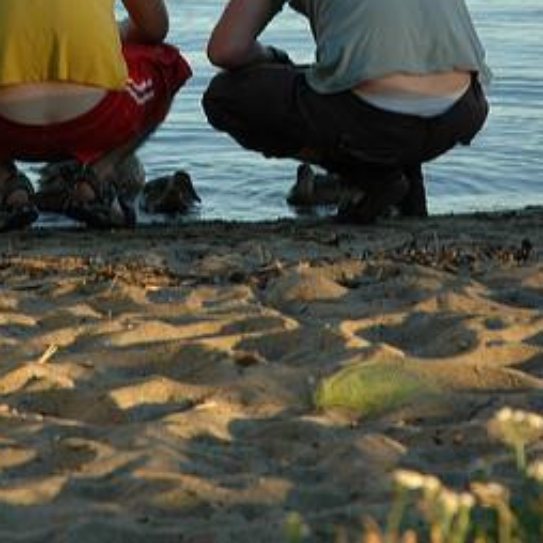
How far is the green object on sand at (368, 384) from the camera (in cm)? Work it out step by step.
Edge pixels: (314, 405), (434, 378)
Real size ≈ 28.7 cm
Size in the image = √((434 − 314)² + (405 − 378)²) = 123 px
Focal length ≈ 4280 px
Distance = focal length × real size / size in the image = 4280 × 28.7 / 123 = 998.7 cm
